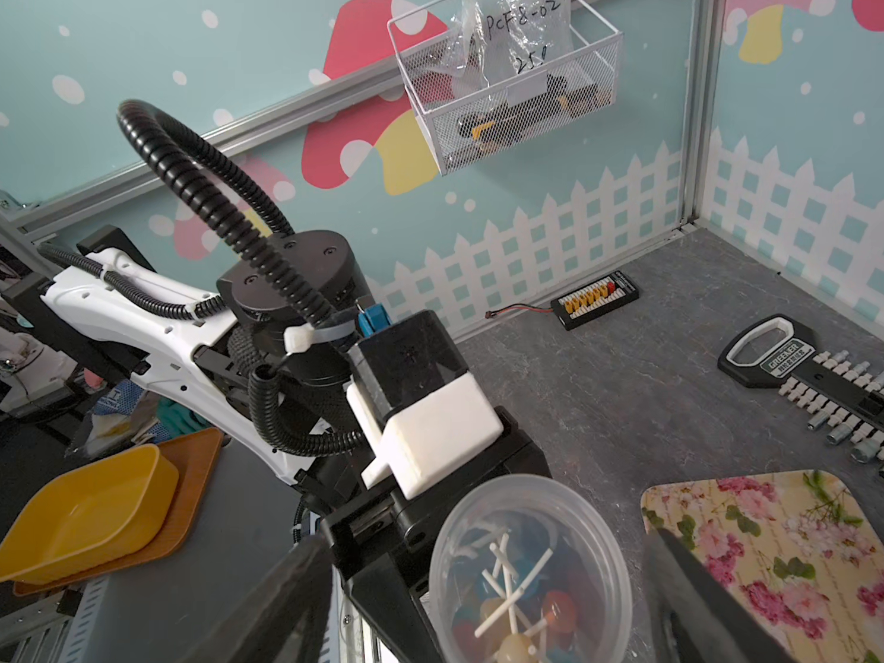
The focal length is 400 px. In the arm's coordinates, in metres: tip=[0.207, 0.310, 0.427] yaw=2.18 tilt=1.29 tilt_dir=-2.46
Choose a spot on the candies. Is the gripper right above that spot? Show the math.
Candies: at (517, 618)
Where the gripper would land: (506, 602)
Offset right in the image ≈ 0.003 m
Offset up in the image ≈ -0.003 m
Image right, in the arm's axes = (cos(yaw), sin(yaw)) = (cos(2.18), sin(2.18)) = (-0.572, 0.820)
Image up, in the arm's axes = (-sin(yaw), cos(yaw)) = (-0.820, -0.572)
Move = offset right * image right + offset up * image up = 0.003 * (-0.572, 0.820) + (-0.003) * (-0.820, -0.572) = (0.001, 0.004) m
Goal = tip + move = (0.207, 0.310) + (0.001, 0.004) = (0.208, 0.314) m
Length of the move = sqrt(0.001^2 + 0.004^2) = 0.004 m
Lined up (within 0.02 m)? 0.004 < 0.02, so yes
